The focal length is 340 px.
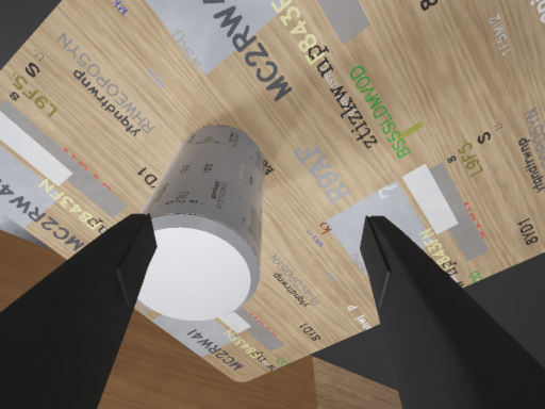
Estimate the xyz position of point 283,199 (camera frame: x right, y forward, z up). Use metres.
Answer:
(0.009, 0.277, 0.004)

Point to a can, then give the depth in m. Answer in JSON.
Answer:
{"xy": [207, 227], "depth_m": 0.143}

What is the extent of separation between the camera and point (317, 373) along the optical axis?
1676 mm

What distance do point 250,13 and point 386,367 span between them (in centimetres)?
39.0

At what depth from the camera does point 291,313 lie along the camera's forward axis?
348mm

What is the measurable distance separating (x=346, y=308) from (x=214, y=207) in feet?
0.79

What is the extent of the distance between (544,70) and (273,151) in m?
0.19

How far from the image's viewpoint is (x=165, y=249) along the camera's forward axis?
0.15 metres

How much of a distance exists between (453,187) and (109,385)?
611mm

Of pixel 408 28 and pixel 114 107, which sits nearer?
pixel 408 28

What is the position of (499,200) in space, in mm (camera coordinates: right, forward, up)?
(185, 276, 3)

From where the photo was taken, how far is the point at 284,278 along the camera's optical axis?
1.058ft

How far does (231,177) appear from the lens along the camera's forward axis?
0.18 metres

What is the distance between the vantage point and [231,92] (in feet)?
0.76

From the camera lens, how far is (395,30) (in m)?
0.21

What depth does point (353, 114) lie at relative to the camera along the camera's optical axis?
0.786ft

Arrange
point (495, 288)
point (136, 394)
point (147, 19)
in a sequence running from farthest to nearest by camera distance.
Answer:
point (136, 394), point (495, 288), point (147, 19)

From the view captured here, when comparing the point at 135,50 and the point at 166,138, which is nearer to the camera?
the point at 135,50
